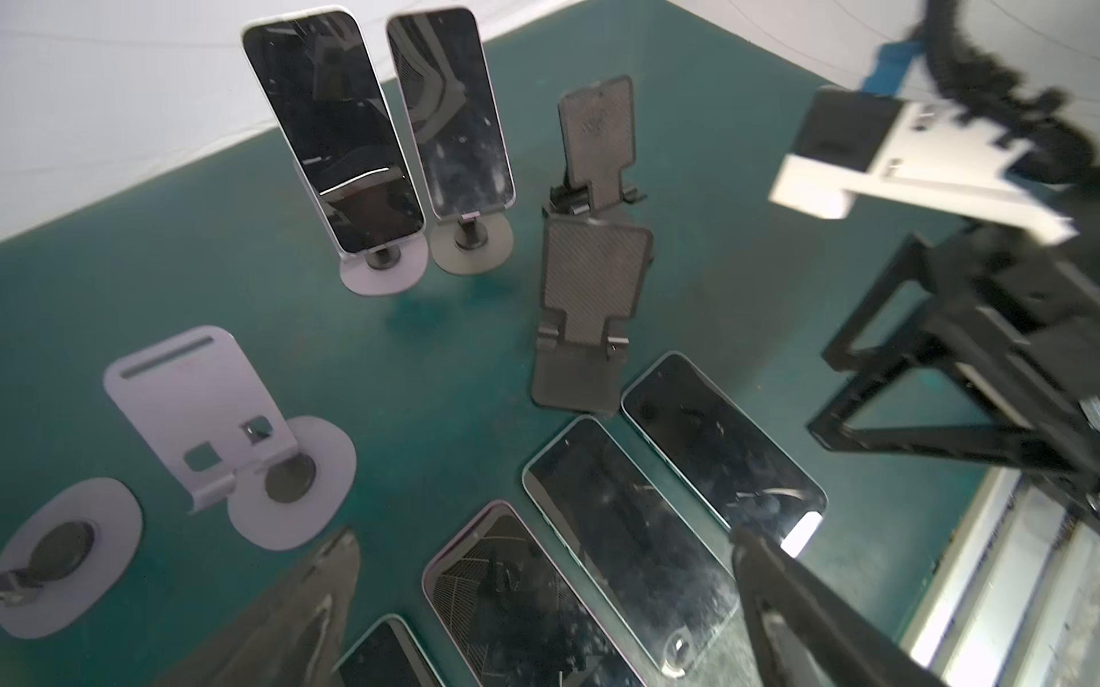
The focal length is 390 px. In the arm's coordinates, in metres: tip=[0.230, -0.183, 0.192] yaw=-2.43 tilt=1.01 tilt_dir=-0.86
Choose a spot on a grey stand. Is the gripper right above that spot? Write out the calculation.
Grey stand: pixel (474, 244)
Going straight down, the gripper lands at: (537, 569)
Offset right in the image ≈ -0.062 m
Offset up in the image ≈ 0.261 m
Image right, in the arm's axes = (cos(yaw), sin(yaw)) = (cos(-2.43), sin(-2.43)) = (-0.757, -0.653)
Image up, in the arm's axes = (-sin(yaw), cos(yaw)) = (0.653, -0.757)
Move = offset right * image right + offset up * image up = -0.062 * (-0.757, -0.653) + 0.261 * (0.653, -0.757) = (0.217, -0.157) m
Goal = tip + move = (0.230, -0.183) + (0.217, -0.157) = (0.447, -0.340) m
Length of the move = sqrt(0.217^2 + (-0.157)^2) = 0.268 m
Lined up (within 0.02 m)? 0.268 >= 0.02, so no
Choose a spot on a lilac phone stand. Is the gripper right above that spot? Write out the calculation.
Lilac phone stand: pixel (387, 273)
Going straight down, the gripper lands at: (537, 569)
Offset right in the image ≈ -0.142 m
Offset up in the image ≈ 0.229 m
Image right, in the arm's axes = (cos(yaw), sin(yaw)) = (cos(-2.43), sin(-2.43)) = (-0.757, -0.653)
Image up, in the arm's axes = (-sin(yaw), cos(yaw)) = (0.653, -0.757)
Move = offset right * image right + offset up * image up = -0.142 * (-0.757, -0.653) + 0.229 * (0.653, -0.757) = (0.257, -0.081) m
Goal = tip + move = (0.230, -0.183) + (0.257, -0.081) = (0.487, -0.264) m
Length of the move = sqrt(0.257^2 + (-0.081)^2) = 0.269 m
Lined up (within 0.02 m)? 0.269 >= 0.02, so no
